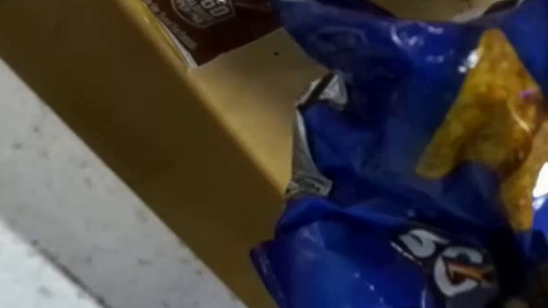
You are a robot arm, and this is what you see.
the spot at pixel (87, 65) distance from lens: 0.27 metres.
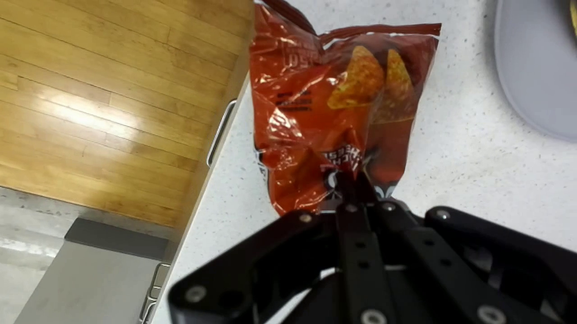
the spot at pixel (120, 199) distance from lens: 1.34 metres.
